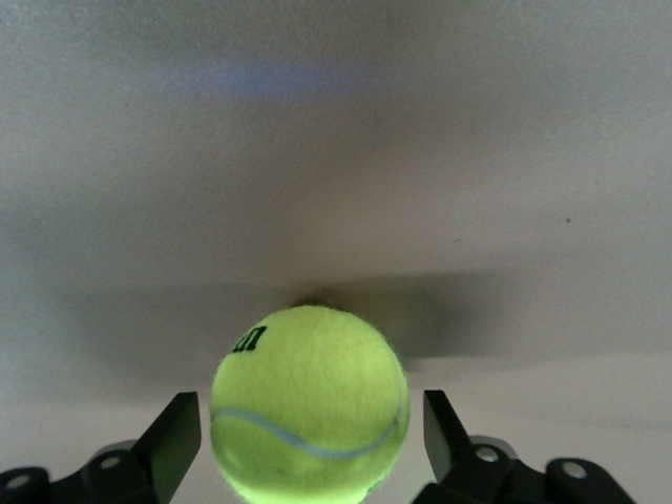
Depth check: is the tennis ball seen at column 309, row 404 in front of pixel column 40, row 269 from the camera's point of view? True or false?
True
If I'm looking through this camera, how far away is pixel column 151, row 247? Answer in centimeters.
14 cm from the camera.
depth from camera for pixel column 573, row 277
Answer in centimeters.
Close to 13 cm.
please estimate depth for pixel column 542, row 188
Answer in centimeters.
The depth is 12 cm.
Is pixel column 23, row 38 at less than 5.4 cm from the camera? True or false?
False
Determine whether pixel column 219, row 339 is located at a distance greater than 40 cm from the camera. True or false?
False
